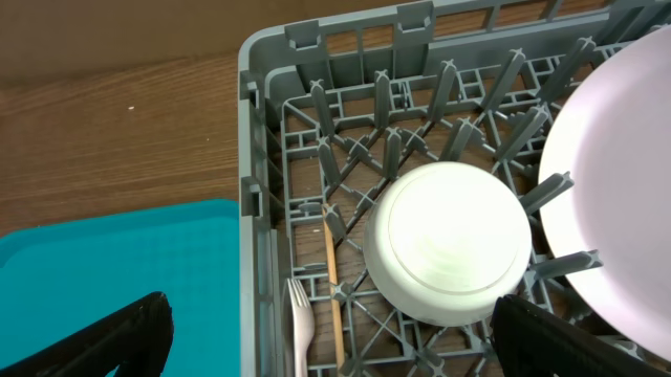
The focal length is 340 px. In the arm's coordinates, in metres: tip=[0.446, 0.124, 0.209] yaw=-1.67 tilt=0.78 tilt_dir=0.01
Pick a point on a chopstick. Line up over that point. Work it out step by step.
Chopstick: at (333, 283)
Where the gripper would land: (360, 310)
Error right in the image ~ -0.021 m
Error up in the image ~ 0.022 m
Image right, in the arm's axes = (cos(yaw), sin(yaw)) = (cos(-1.67), sin(-1.67)) = (-0.099, -0.995)
Image up, in the arm's axes = (-sin(yaw), cos(yaw)) = (0.995, -0.099)
Move = error right * image right + error up * image up = -0.021 * (-0.099, -0.995) + 0.022 * (0.995, -0.099) = (0.024, 0.019) m
New position = tip + move = (0.446, 0.124) + (0.024, 0.019) = (0.470, 0.143) m
Distance to move = sqrt(0.024**2 + 0.019**2) = 0.031 m
Lined up to begin with (within 0.02 m)? 0.031 >= 0.02, so no
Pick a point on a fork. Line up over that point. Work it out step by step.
Fork: at (301, 325)
Where the gripper would land: (360, 310)
Error right in the image ~ -0.045 m
Error up in the image ~ -0.011 m
Image right, in the arm's axes = (cos(yaw), sin(yaw)) = (cos(-1.67), sin(-1.67)) = (-0.099, -0.995)
Image up, in the arm's axes = (-sin(yaw), cos(yaw)) = (0.995, -0.099)
Move = error right * image right + error up * image up = -0.045 * (-0.099, -0.995) + (-0.011) * (0.995, -0.099) = (-0.006, 0.046) m
New position = tip + move = (0.446, 0.124) + (-0.006, 0.046) = (0.440, 0.170) m
Distance to move = sqrt((-0.006)**2 + 0.046**2) = 0.046 m
Lined up to begin with (within 0.02 m)? 0.046 >= 0.02, so no
